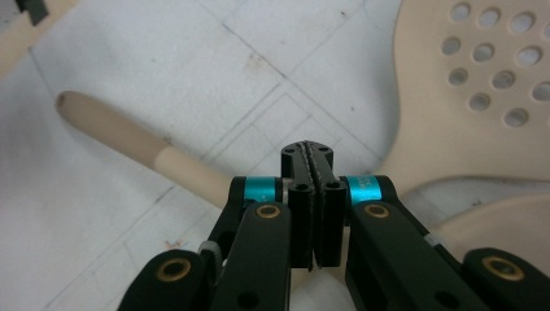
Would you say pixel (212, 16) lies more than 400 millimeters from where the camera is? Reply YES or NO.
NO.

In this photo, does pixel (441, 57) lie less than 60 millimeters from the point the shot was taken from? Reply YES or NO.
NO.

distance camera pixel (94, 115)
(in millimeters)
Roughly 170 millimeters.

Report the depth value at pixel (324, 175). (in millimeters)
Roughly 83 millimeters.

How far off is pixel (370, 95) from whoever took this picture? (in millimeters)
Roughly 132 millimeters.

